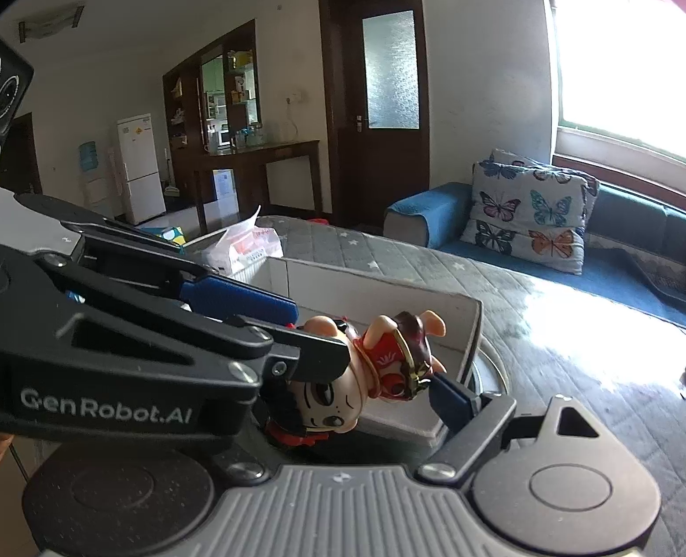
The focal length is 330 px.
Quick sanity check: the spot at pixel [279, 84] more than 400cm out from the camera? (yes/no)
No
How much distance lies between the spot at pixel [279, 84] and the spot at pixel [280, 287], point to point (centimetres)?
269cm
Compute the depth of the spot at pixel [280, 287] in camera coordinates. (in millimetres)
435mm
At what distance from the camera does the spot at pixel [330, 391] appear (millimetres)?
131mm
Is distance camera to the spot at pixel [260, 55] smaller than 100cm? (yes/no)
No
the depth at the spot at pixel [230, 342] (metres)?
0.08m
